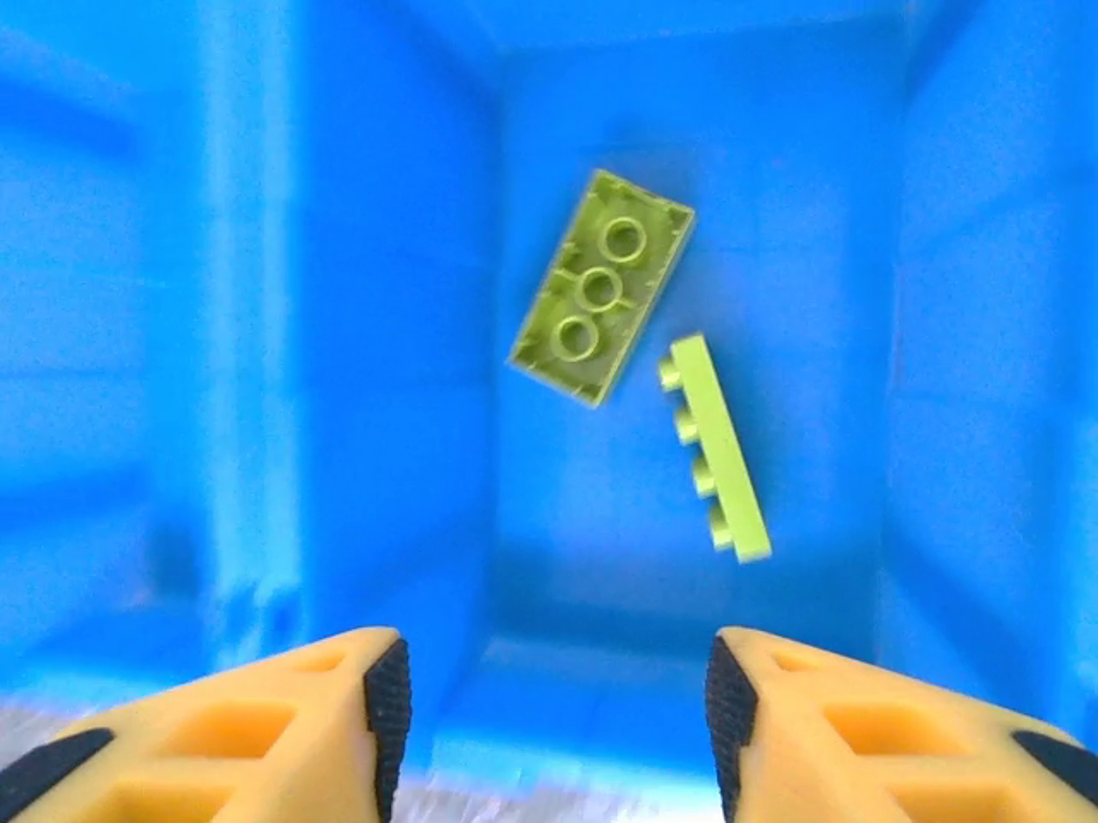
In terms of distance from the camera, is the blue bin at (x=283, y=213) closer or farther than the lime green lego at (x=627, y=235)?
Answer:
Closer.
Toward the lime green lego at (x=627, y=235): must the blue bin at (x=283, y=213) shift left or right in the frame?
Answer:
Right.
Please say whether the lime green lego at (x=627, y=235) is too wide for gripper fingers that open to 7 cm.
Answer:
No.
